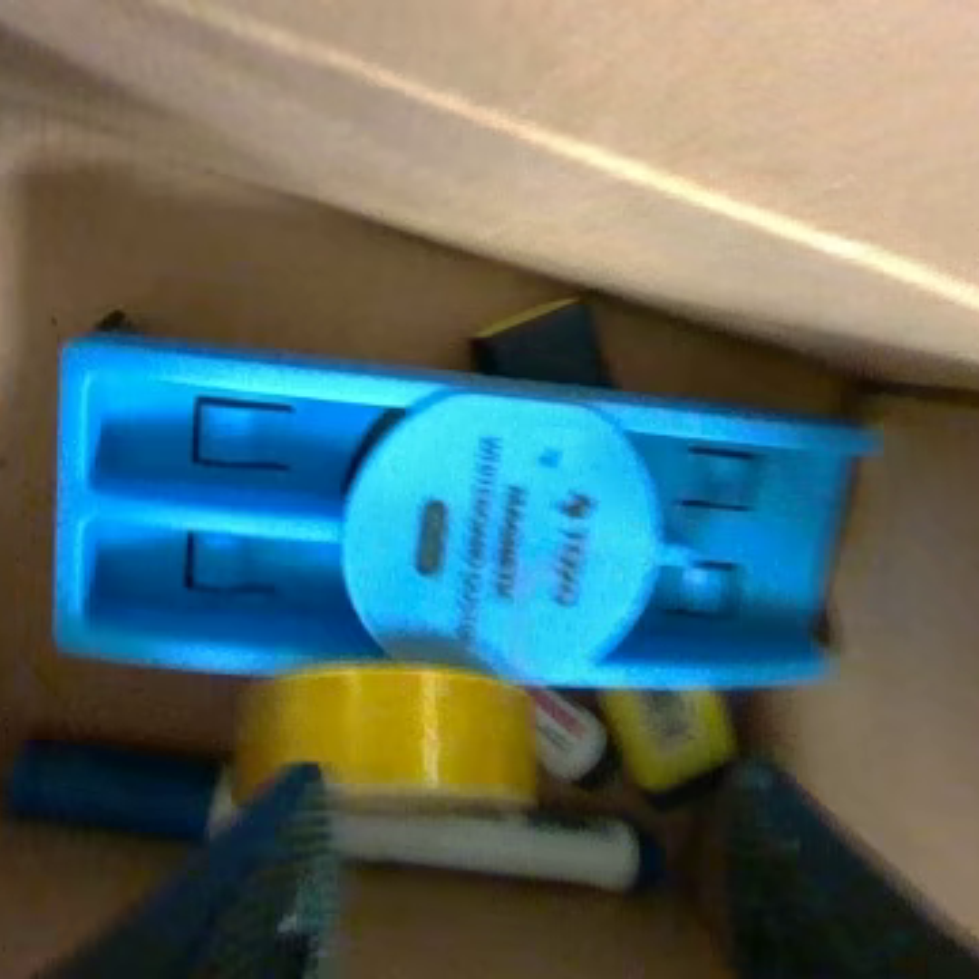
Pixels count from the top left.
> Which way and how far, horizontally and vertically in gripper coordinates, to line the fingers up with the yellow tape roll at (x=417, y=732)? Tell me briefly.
Move 1.8 cm left and 2.3 cm down.
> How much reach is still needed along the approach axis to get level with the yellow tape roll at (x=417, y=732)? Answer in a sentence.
Moving straight along its axis, the tool tip reaches the level of the yellow tape roll at (x=417, y=732) after 3.8 cm.
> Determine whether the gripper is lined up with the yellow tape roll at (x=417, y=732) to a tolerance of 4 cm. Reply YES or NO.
YES
